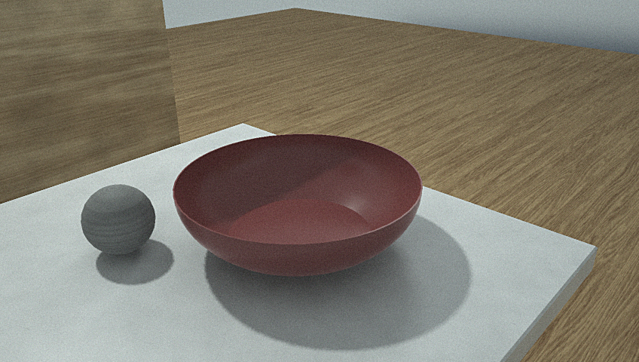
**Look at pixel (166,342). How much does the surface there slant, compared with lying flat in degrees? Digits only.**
0

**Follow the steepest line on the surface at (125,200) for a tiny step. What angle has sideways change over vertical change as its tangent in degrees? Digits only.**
55

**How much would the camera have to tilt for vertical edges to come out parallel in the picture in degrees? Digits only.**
26

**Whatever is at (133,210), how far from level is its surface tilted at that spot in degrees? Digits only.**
57

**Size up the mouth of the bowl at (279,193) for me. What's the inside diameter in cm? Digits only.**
23.2

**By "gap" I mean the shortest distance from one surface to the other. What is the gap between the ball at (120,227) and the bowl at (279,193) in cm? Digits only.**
2.7

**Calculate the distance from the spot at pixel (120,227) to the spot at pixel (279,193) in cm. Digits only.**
18.5

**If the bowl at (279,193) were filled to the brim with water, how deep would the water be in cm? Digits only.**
6.1

